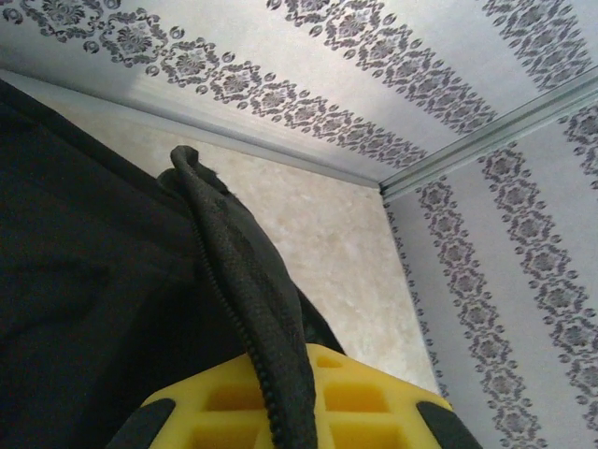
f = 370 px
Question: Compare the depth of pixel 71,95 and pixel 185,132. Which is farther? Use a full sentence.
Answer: Given pixel 71,95 and pixel 185,132, the farther one from the lens is pixel 185,132.

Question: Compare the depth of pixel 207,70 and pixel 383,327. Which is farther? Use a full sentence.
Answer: Given pixel 207,70 and pixel 383,327, the farther one from the lens is pixel 383,327.

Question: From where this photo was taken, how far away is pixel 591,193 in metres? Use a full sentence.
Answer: The depth of pixel 591,193 is 0.561 metres.

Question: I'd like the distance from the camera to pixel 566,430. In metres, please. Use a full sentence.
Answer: The distance from the camera to pixel 566,430 comes out to 0.560 metres.

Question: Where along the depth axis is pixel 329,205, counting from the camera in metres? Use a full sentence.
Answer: The camera sees pixel 329,205 at a depth of 0.598 metres.

